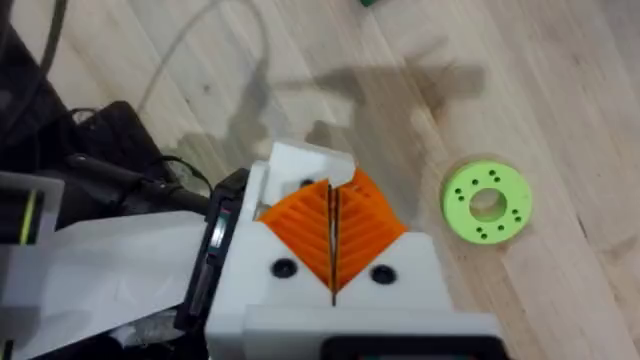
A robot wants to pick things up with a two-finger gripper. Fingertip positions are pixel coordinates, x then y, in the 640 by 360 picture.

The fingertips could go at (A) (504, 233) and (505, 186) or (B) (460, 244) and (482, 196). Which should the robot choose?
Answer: B

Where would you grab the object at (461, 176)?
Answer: [[476, 245], [482, 197]]

